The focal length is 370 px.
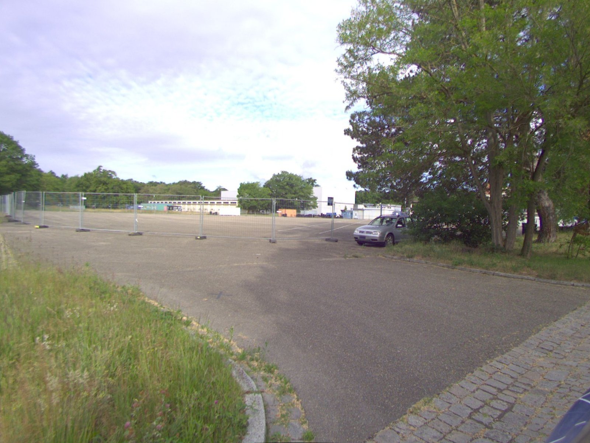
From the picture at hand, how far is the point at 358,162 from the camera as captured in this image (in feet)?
78.5

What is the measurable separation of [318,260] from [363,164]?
11.1 m

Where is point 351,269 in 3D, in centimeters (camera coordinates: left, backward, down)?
(-149, -967, 122)

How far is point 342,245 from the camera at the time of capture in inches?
651

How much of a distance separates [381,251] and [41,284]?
39.7 feet

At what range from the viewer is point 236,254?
38.9ft

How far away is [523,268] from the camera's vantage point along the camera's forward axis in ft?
32.8

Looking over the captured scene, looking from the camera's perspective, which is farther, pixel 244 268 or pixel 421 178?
pixel 421 178

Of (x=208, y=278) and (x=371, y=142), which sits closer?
(x=208, y=278)

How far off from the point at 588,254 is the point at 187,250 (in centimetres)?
1398

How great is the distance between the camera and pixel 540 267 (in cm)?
1008

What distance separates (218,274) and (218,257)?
9.24ft

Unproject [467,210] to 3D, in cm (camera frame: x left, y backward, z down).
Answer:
(-633, -1337, -38)

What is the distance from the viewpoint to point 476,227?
45.9 feet

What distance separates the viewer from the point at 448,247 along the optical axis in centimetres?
1203

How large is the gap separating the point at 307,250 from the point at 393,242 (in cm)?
475

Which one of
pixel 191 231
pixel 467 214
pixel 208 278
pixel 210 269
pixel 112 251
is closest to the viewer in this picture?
pixel 208 278

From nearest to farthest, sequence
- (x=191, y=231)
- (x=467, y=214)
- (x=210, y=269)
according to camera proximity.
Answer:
(x=210, y=269) → (x=467, y=214) → (x=191, y=231)

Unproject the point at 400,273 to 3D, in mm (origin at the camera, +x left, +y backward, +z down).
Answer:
(-2693, -9360, 1269)

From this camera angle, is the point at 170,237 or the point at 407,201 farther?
the point at 407,201

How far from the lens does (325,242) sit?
57.9 feet

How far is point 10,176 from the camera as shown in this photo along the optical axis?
248ft

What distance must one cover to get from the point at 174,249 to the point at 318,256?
196 inches
